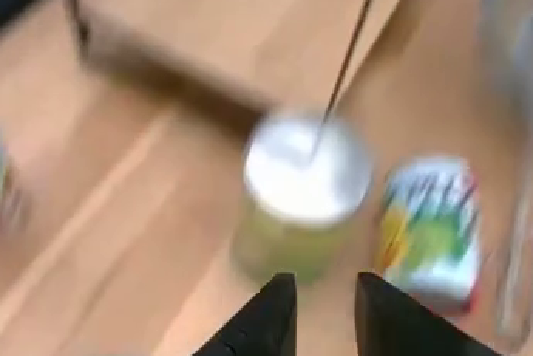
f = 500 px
Prompt: To separate the fruit can seen at 428,262 from the gripper, is it good advice to move the fruit can seen at 428,262 toward the camera image's right?
Response: yes

Prompt: If a wipe transition reveals the image starting from the right edge, is the gripper revealed after or before the fruit can seen at 428,262?
Response: after

